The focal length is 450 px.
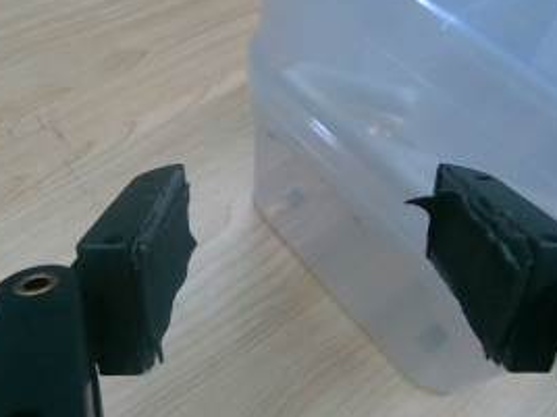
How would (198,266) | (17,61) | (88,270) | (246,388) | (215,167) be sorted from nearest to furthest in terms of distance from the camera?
1. (88,270)
2. (246,388)
3. (198,266)
4. (215,167)
5. (17,61)

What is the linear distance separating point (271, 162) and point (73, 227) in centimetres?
13.1

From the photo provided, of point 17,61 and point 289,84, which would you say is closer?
point 289,84

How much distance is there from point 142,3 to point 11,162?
7.51 inches

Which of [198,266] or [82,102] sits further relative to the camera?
[82,102]

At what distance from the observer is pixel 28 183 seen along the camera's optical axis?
0.951 ft

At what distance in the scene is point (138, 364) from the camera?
80 millimetres

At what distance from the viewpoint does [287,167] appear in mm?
231

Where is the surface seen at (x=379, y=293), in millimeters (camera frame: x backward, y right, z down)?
(-219, 49, 41)

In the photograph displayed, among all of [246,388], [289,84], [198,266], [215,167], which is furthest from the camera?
[215,167]

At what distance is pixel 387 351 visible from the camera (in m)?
0.243

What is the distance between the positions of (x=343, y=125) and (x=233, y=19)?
0.260m

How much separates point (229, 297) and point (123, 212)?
0.180 meters

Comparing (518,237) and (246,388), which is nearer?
(518,237)

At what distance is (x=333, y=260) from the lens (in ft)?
0.796

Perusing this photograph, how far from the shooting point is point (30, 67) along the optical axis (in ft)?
1.136

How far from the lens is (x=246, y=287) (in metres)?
0.263

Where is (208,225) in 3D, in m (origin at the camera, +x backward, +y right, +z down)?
(-0.283, -0.044, 0.010)

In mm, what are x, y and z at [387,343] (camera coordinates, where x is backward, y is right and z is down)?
(-239, 58, 71)

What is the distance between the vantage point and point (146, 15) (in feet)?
1.276

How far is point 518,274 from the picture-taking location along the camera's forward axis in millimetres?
76

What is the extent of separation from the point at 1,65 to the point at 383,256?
12.86 inches

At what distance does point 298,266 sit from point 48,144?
190mm
